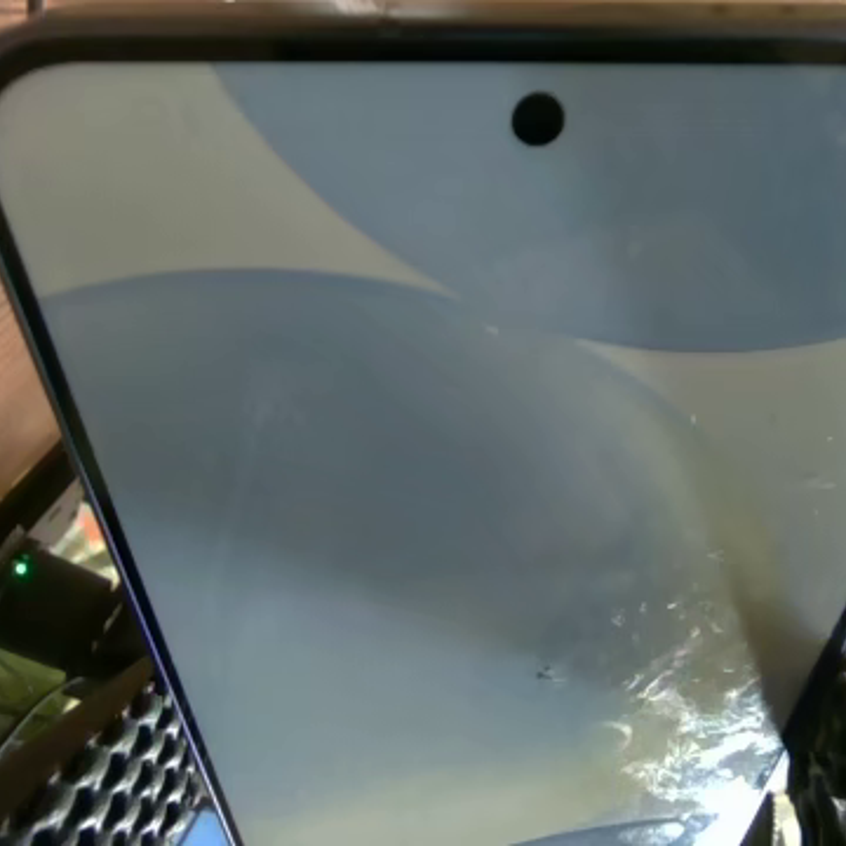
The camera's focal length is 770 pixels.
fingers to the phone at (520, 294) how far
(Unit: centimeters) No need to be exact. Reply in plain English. The phone at (520, 294) sits 6 cm from the gripper's fingertips.
